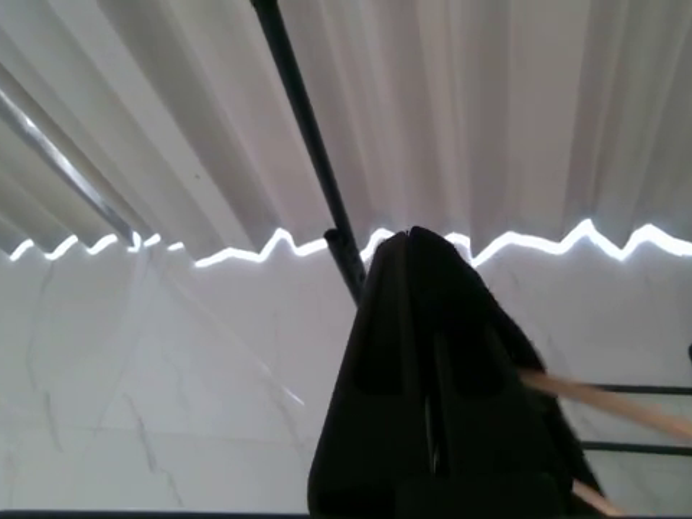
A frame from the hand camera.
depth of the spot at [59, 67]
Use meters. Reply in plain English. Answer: The depth of the spot at [59, 67] is 1.18m.
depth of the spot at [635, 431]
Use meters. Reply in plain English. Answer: The depth of the spot at [635, 431] is 1.05m.
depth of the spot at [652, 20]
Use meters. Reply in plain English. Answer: The depth of the spot at [652, 20] is 0.89m.
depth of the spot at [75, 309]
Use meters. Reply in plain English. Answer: The depth of the spot at [75, 309] is 1.67m.
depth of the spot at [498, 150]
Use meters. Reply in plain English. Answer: The depth of the spot at [498, 150] is 1.21m.
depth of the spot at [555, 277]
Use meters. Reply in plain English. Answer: The depth of the spot at [555, 277] is 1.34m.
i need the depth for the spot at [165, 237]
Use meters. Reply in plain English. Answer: The estimated depth of the spot at [165, 237] from the camera is 1.70m.
